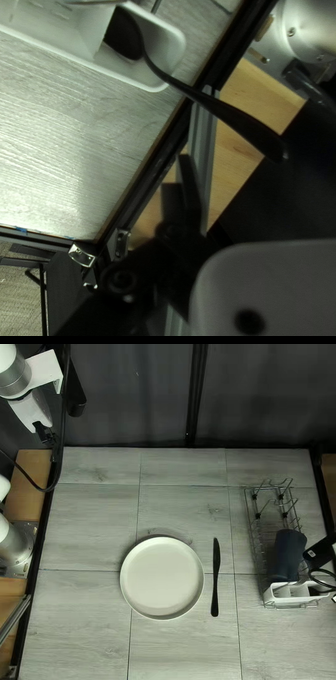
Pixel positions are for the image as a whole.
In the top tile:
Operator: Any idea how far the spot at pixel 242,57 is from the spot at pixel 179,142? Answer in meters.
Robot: My estimate is 0.112 meters.
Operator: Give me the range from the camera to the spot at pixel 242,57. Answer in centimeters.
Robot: The spot at pixel 242,57 sits about 36.0 centimeters away.
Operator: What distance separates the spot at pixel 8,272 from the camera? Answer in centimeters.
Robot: Maybe 158.4 centimeters.
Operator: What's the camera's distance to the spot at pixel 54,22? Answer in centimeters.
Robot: Maybe 27.4 centimeters.
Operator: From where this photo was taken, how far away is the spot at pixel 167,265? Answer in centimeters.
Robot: I'd say 10.4 centimeters.
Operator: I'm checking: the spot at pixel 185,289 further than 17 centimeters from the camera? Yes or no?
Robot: no
